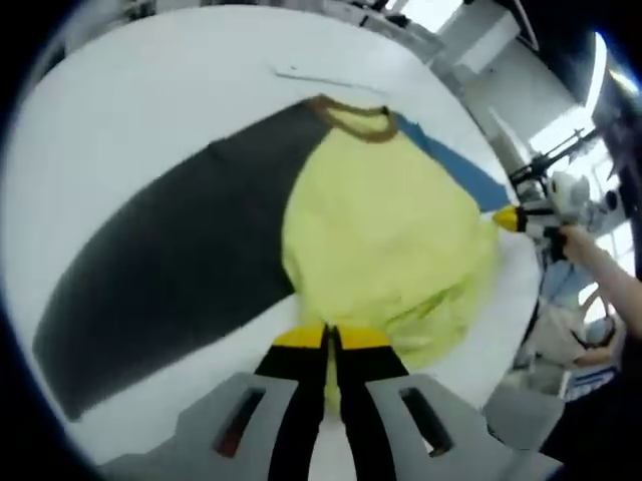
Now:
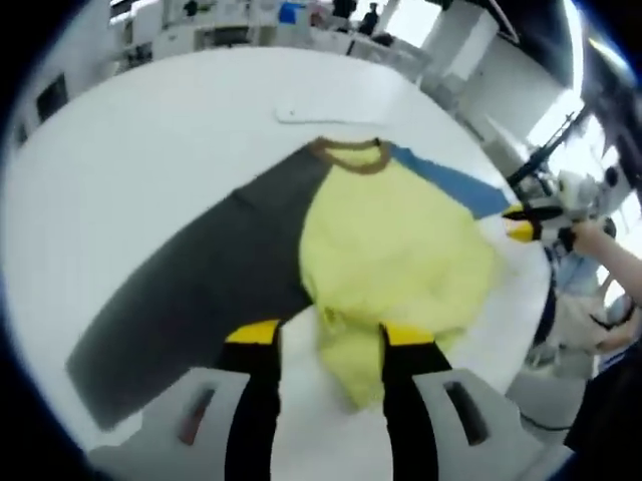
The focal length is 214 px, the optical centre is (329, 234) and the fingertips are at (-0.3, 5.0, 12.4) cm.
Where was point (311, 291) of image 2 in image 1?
[293, 276]
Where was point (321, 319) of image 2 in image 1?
[303, 313]
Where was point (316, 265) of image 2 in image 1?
[302, 244]
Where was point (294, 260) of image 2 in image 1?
[276, 235]
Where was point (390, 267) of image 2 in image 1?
[389, 254]
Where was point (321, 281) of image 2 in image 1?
[307, 265]
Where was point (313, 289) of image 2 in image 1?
[296, 274]
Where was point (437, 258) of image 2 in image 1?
[441, 249]
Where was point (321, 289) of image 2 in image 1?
[306, 275]
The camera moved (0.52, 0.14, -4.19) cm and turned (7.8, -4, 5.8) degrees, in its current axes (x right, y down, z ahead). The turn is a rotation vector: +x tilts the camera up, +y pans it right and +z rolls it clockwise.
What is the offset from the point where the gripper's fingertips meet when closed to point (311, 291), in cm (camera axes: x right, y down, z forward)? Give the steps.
Same point in image 1: (293, 276)
Lens distortion: small
Without the rotation = (293, 276) rotated by (-7.8, 4, -5.8) degrees = (313, 310)
Parallax in y = 310 - 291 = 19 px
Pixels from centre = 310 - 234 = 76 px
Depth = (focal length · move down - pixels from centre · move ahead) / parallax = (214 · 0.14 - 76 · (-4.19)) / 19 = (29.96 - (-318.44)) / 19 = 348.4 / 19 = 18.3 cm
Right of the camera = (x - centre x) · depth / focal length = (311 - 329) · 18.3 / 214 = -1.5 cm
Down from the camera = (y - centre y) · depth / focal length = (291 - 234) · 18.3 / 214 = 4.9 cm
From the fingertips = (right, down, depth) - fingertips = (-1.5, 4.9, 18.3) - (-0.3, 5.0, 12.4) = (-1.2, -0.1, 5.9) cm
Between the fingers? no
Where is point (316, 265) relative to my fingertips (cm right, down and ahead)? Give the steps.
Same point in image 1: (302, 244)
Lens distortion: small
Without the rotation = (302, 244) rotated by (-7.8, 4, -5.8) degrees = (319, 275)
Parallax in y = 275 - 265 = 10 px
Pixels from centre = 275 - 234 = 41 px
Depth = (focal length · move down - pixels from centre · move ahead) / parallax = (214 · 0.14 - 41 · (-4.19)) / 10 = (29.96 - (-171.79)) / 10 = 201.75 / 10 = 20.2 cm
Right of the camera = (x - centre x) · depth / focal length = (316 - 329) · 20.2 / 214 = -1.2 cm
Down from the camera = (y - centre y) · depth / focal length = (265 - 234) · 20.2 / 214 = 2.9 cm
From the fingertips = (right, down, depth) - fingertips = (-1.2, 2.9, 20.2) - (-0.3, 5.0, 12.4) = (-0.9, -2.1, 7.8) cm
Between the fingers? no
